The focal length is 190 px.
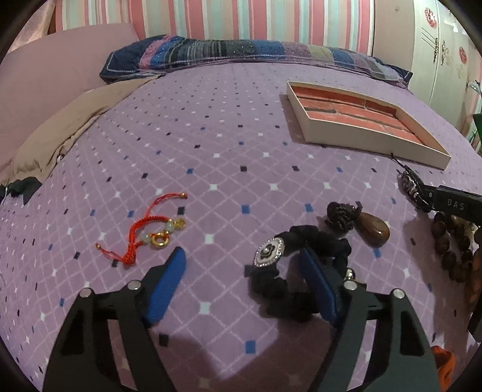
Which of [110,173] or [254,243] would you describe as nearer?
[254,243]

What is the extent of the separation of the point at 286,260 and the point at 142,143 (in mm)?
250

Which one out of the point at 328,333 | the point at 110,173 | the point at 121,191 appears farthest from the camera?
the point at 110,173

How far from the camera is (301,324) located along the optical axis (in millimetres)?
90

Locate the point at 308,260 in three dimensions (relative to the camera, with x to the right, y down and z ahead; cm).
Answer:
(3.8, 3.6, 9.7)

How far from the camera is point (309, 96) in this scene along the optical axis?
0.374m

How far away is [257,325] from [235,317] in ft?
0.048

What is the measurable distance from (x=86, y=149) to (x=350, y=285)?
431 millimetres

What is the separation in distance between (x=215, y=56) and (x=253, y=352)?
1.136 m

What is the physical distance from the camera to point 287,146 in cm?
21.9

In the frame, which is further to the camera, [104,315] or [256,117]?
[256,117]

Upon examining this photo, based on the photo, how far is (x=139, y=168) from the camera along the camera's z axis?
20.0cm

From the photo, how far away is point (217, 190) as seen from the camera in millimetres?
167

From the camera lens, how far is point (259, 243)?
0.131 metres

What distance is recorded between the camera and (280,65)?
0.737 meters

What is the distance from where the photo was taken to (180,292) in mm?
106

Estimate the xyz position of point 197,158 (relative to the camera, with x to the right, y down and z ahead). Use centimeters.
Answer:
(-5.0, -4.5, 20.4)
